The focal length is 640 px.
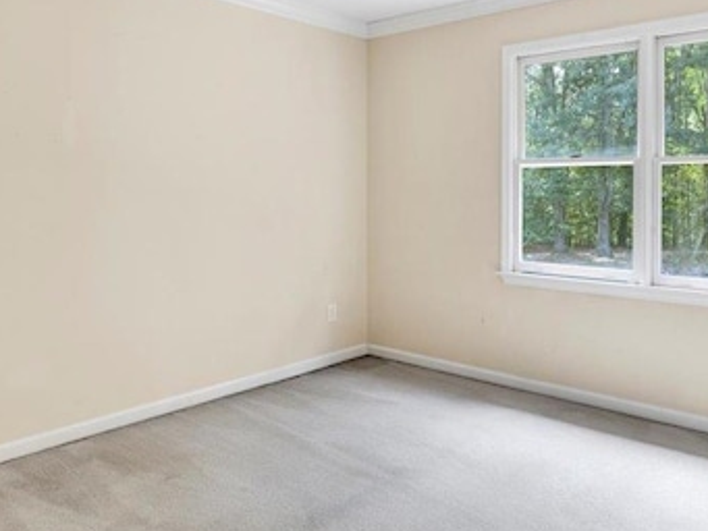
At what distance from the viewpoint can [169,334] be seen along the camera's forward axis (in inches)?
148

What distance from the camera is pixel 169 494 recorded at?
282 centimetres

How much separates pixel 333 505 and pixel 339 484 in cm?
18

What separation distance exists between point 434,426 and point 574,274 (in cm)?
124

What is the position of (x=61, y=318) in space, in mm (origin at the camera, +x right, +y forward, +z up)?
(-1403, 3327, -241)

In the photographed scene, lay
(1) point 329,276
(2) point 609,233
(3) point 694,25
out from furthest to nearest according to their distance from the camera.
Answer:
(1) point 329,276 → (2) point 609,233 → (3) point 694,25

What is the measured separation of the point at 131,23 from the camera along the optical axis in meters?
3.42

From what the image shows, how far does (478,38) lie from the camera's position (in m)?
3.98

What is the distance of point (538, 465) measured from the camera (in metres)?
2.92

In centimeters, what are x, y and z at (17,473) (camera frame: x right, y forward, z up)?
(-144, 307, -89)

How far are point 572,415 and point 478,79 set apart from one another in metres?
2.15

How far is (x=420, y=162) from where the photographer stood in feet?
14.4

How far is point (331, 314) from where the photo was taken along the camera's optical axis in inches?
182

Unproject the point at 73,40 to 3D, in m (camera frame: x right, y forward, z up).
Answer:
(-1.37, 3.22, 1.12)

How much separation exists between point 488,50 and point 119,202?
238 cm

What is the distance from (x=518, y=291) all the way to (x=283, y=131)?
184 centimetres

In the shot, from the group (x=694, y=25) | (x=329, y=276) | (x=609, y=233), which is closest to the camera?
(x=694, y=25)

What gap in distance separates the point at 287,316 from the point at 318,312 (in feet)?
0.91

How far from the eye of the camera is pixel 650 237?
3.35 m

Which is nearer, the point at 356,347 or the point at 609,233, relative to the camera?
the point at 609,233

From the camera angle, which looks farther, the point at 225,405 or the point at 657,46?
the point at 225,405

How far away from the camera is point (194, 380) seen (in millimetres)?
3898
